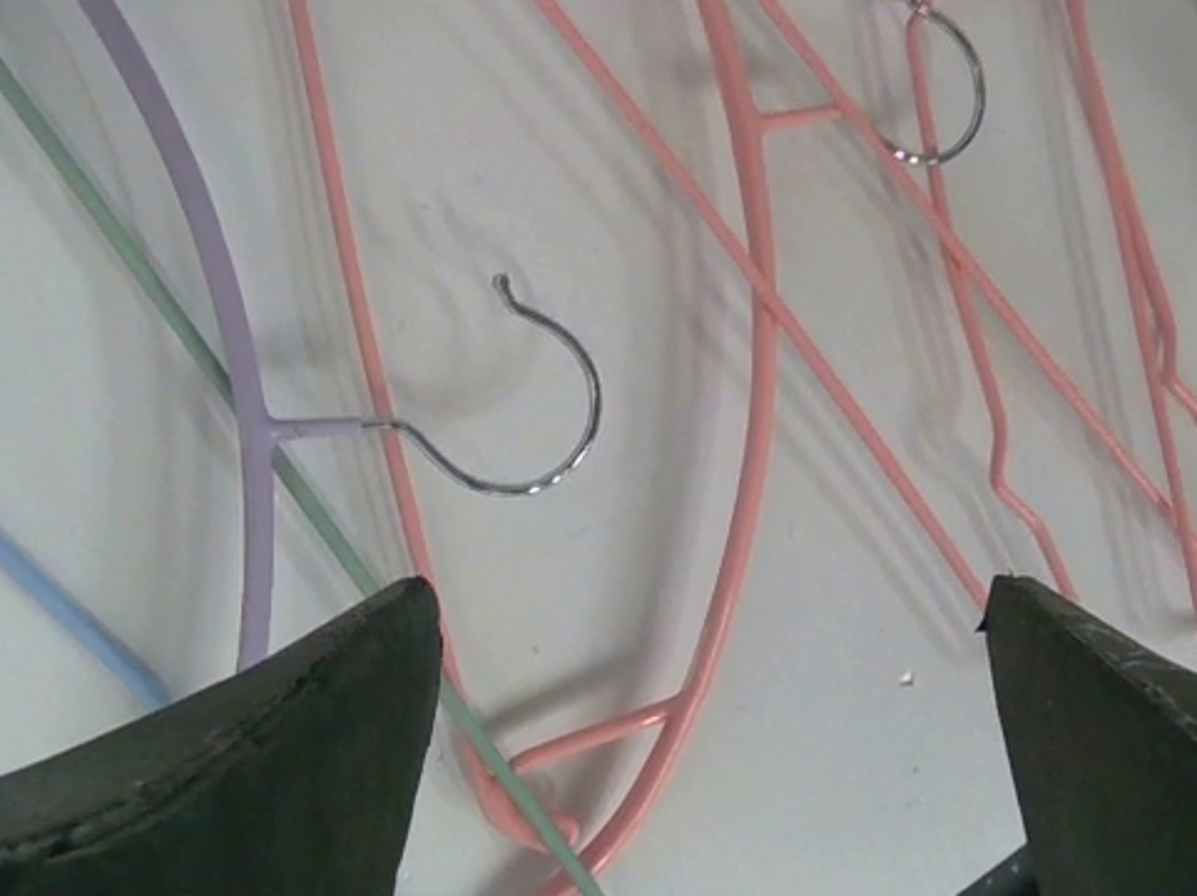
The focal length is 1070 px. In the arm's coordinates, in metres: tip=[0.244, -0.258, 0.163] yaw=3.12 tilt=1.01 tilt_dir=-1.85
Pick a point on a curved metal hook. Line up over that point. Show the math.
Curved metal hook: at (474, 481)
Where the gripper would land: (512, 578)
Offset right in the image ~ -0.011 m
Offset up in the image ~ 0.027 m
Image right, in the arm's axes = (cos(yaw), sin(yaw)) = (cos(3.12), sin(3.12)) = (-1.000, 0.022)
Image up, in the arm's axes = (-sin(yaw), cos(yaw)) = (-0.022, -1.000)
Move = offset right * image right + offset up * image up = -0.011 * (-1.000, 0.022) + 0.027 * (-0.022, -1.000) = (0.010, -0.027) m
New position = tip + move = (0.244, -0.258) + (0.010, -0.027) = (0.254, -0.285) m
Distance to move = sqrt(0.010**2 + (-0.027)**2) = 0.029 m
Lined up before the move (within 0.02 m)? 0.029 >= 0.02, so no
